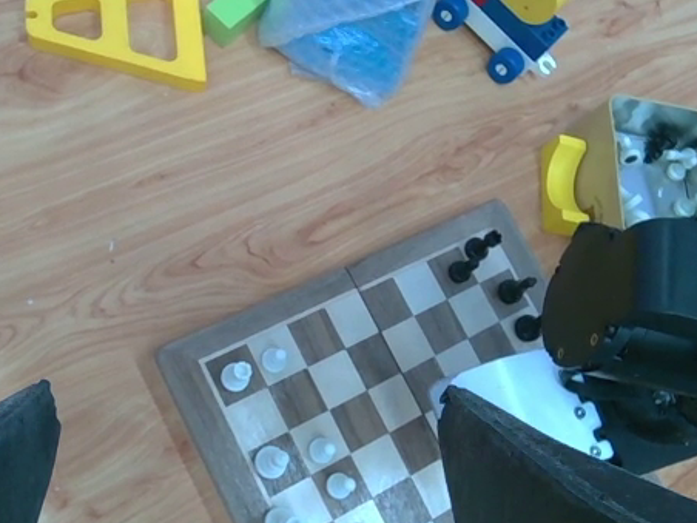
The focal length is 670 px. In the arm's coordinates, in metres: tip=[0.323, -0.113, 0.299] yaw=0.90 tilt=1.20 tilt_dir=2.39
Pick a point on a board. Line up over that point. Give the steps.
Board: at (380, 329)
Where the gripper would land: (160, 480)
Offset right in the picture: about 0.141 m
Offset up in the picture: about 0.100 m
Picture right, in the arm's axes = (cos(yaw), sin(yaw)) = (cos(0.90), sin(0.90)) = (0.622, 0.783)
Picture up, in the arm's axes = (-sin(yaw), cos(yaw)) = (-0.783, 0.622)
Move = offset right * picture right + offset up * picture up = 0.141 * (0.622, 0.783) + 0.100 * (-0.783, 0.622) = (0.009, 0.173) m
Goal = tip + move = (0.323, -0.113) + (0.009, 0.173) = (0.332, 0.060) m
Length of the move = sqrt(0.009^2 + 0.173^2) = 0.173 m
Lined up before moving (within 0.02 m)? 0.173 >= 0.02, so no
